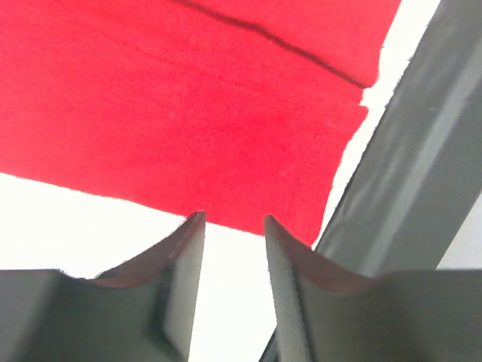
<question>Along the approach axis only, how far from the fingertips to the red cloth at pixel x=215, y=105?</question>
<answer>The red cloth at pixel x=215, y=105 is 3.1 inches ahead.</answer>
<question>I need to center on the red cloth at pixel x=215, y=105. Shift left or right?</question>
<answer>From what I can see, left.</answer>
